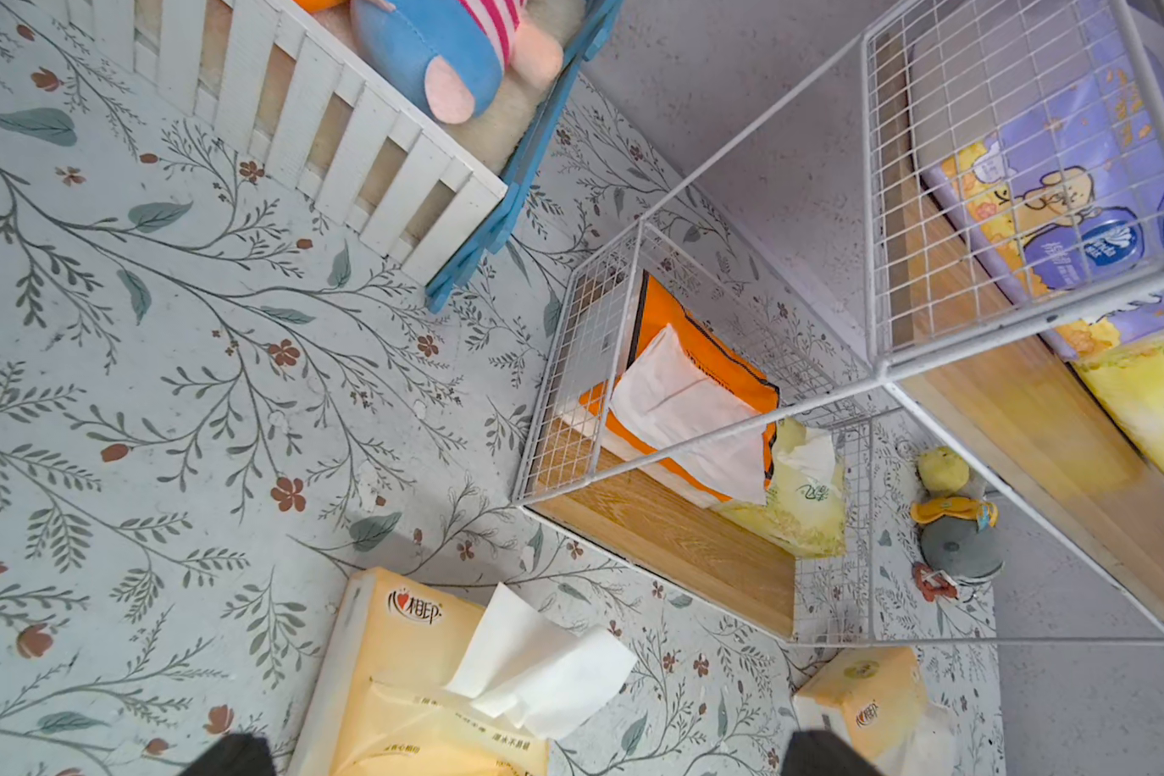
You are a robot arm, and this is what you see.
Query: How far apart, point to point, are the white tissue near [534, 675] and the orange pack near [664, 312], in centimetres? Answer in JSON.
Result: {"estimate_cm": 22.9}
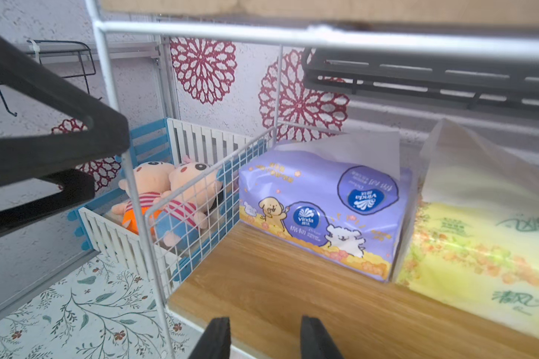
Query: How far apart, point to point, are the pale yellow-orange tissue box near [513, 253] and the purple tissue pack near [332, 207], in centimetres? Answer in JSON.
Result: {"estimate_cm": 10.6}
